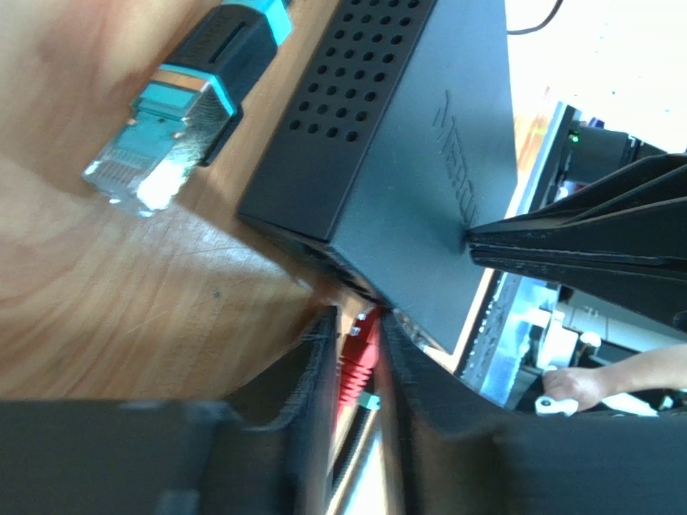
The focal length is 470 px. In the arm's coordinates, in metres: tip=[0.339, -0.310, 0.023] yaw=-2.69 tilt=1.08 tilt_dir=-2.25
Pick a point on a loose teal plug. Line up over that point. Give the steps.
Loose teal plug: at (178, 113)
Going straight down, the gripper lands at: (358, 321)
Gap right in the image ≈ -0.058 m
Gap up in the image ≈ 0.074 m
Image right, in the arm's axes = (cos(yaw), sin(yaw)) = (cos(-2.69), sin(-2.69)) = (-0.900, -0.436)
Image up, in the arm's axes = (-sin(yaw), cos(yaw)) = (0.436, -0.900)
Move = gap right × image right + gap up × image up = -0.058 × (-0.900, -0.436) + 0.074 × (0.436, -0.900) = (0.084, -0.041) m
Goal = tip + move = (0.339, -0.310) + (0.084, -0.041) = (0.423, -0.351) m
Length of the move = √(0.084² + (-0.041)²) = 0.093 m
Lined up already (within 0.02 m)? 0.093 ≥ 0.02, so no
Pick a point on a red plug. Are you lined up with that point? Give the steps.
Red plug: at (359, 354)
Going straight down, the gripper lands at: (358, 321)
Gap right in the image ≈ -0.008 m
Gap up in the image ≈ -0.006 m
Image right, in the arm's axes = (cos(yaw), sin(yaw)) = (cos(-2.69), sin(-2.69)) = (-0.900, -0.436)
Image up, in the arm's axes = (-sin(yaw), cos(yaw)) = (0.436, -0.900)
Move = gap right × image right + gap up × image up = -0.008 × (-0.900, -0.436) + (-0.006) × (0.436, -0.900) = (0.005, 0.009) m
Goal = tip + move = (0.339, -0.310) + (0.005, 0.009) = (0.344, -0.301) m
Length of the move = √(0.005² + 0.009²) = 0.010 m
Lined up (within 0.02 m)? 0.010 < 0.02, so yes
